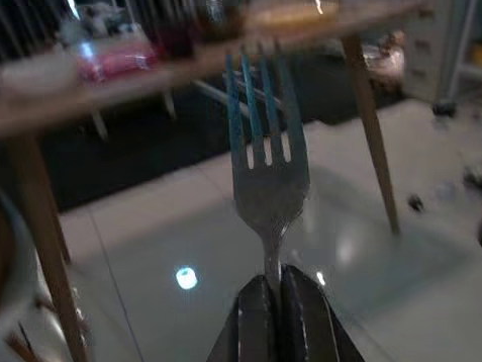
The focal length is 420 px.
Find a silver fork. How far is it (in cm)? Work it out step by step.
Location: (271, 191)
Opposite edges: (233, 176), (307, 171)
Span in pixels = sqrt((307 - 233)^2 + (176 - 171)^2) = 74 px
Physical span: about 2.4 cm
Distance = focal length * physical span / span in pixels = 420 * 2.4 / 74 = 13.6 cm
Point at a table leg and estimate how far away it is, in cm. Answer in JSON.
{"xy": [352, 44], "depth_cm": 102.3}
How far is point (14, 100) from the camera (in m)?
0.809
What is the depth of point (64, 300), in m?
0.903
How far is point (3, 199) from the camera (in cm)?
89.3
